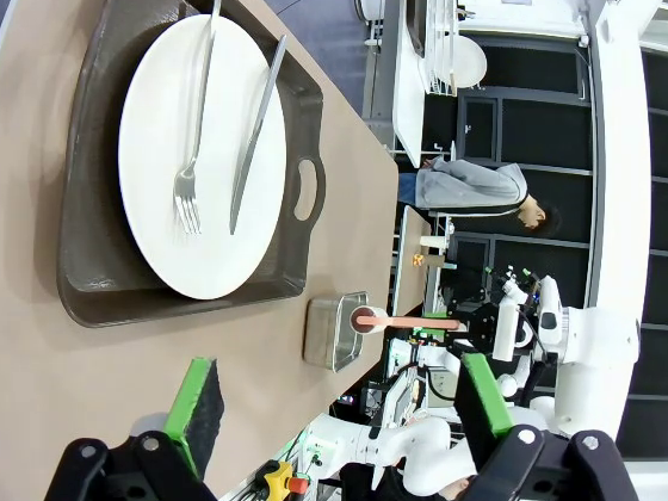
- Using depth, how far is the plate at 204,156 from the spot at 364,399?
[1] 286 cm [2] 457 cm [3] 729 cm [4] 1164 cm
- [1] 286 cm
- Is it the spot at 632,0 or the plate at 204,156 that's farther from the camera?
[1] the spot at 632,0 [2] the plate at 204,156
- [1] the spot at 632,0
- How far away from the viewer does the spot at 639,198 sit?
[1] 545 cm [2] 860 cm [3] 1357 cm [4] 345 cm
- [4] 345 cm
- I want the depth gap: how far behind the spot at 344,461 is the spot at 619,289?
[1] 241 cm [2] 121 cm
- [1] 241 cm
